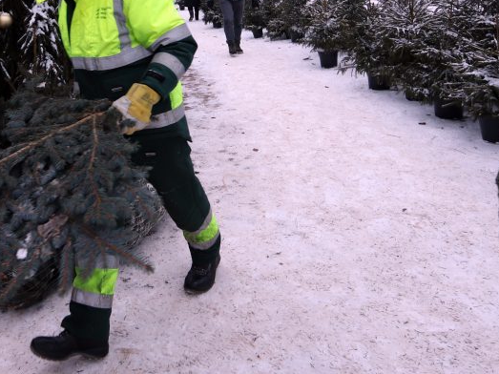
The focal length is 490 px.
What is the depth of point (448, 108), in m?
5.391
